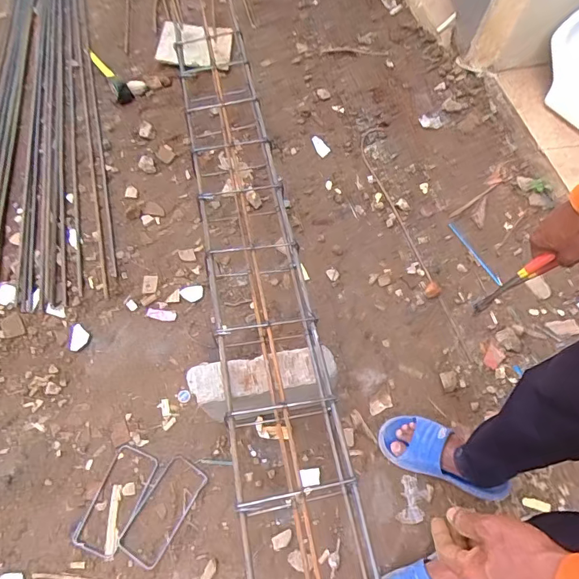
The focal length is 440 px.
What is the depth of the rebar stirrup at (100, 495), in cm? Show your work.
Opposite edges: (141, 449), (88, 553)
Real size across the view ~ 23.9 cm
Size in pixels = sqrt((141 - 88)**2 + (553 - 449)**2) = 117 px
Depth = focal length * real size / size in pixels = 440 * 23.9 / 117 = 89.9 cm
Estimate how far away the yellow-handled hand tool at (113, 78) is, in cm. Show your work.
Opposite edges: (90, 49), (124, 105)
Real size across the view ~ 20.9 cm
Size in pixels = sqrt((124 - 90)**2 + (105 - 49)**2) = 66 px
Depth = focal length * real size / size in pixels = 440 * 20.9 / 66 = 139.3 cm
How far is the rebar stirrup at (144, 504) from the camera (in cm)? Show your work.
Opposite edges: (191, 461), (132, 561)
Real size across the view ~ 23.8 cm
Size in pixels = sqrt((191 - 132)**2 + (561 - 461)**2) = 116 px
Depth = focal length * real size / size in pixels = 440 * 23.8 / 116 = 90.3 cm
